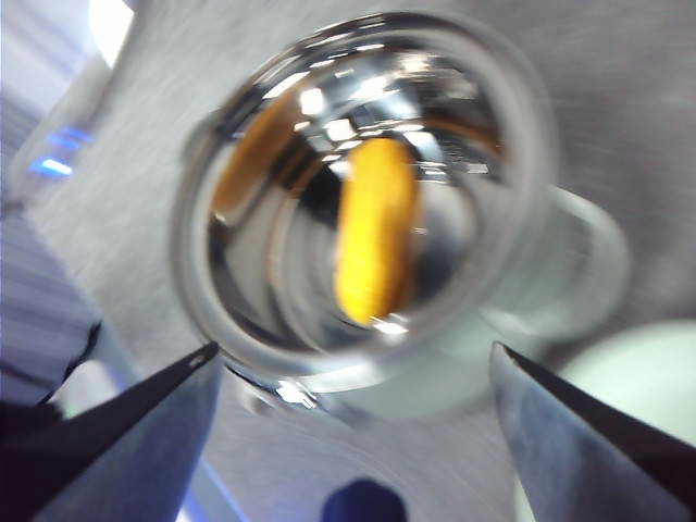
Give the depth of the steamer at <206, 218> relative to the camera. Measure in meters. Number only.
0.324
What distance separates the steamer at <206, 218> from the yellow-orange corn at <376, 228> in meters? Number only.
0.113
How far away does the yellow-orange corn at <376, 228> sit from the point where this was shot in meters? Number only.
0.312
